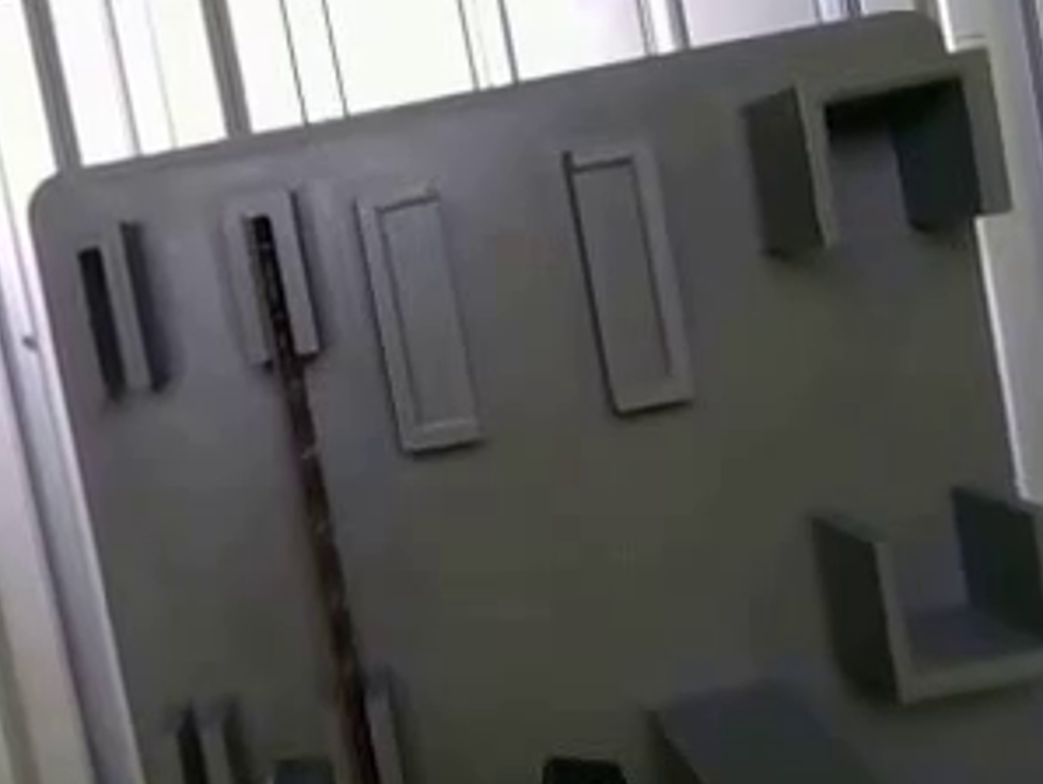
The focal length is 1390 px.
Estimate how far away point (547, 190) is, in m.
0.305
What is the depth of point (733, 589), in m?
0.312
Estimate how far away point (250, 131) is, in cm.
31.4
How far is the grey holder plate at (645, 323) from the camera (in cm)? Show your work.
Physical size ≈ 20.5 cm
Edge pixels: (118, 633), (1010, 468)
Apparent size = √((1010 − 118)² + (633 − 468)²) = 907 px
Distance = focal length × physical size ÷ apparent size = 1390 × 20.5 ÷ 907 = 31.4 cm
